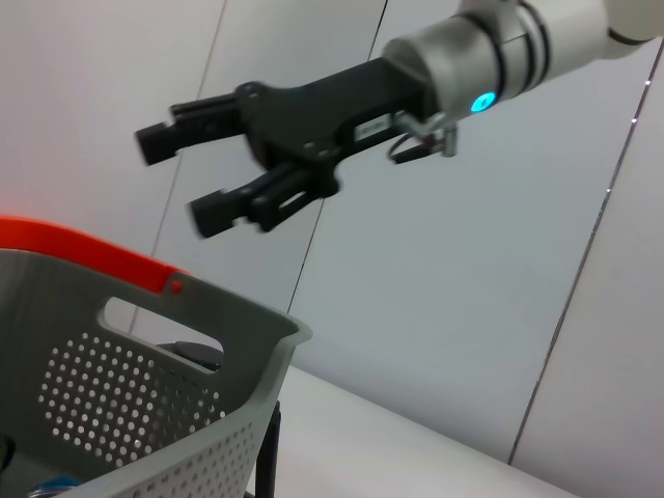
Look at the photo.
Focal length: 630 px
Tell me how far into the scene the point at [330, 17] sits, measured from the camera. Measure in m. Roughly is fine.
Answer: 0.87 meters
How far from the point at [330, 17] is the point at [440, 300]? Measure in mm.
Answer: 430 millimeters
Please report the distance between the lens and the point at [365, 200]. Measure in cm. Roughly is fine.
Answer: 98 centimeters
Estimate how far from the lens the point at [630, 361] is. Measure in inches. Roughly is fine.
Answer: 33 inches
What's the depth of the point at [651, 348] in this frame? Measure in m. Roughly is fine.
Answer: 0.84 meters
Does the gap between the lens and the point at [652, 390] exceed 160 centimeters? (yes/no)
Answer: No
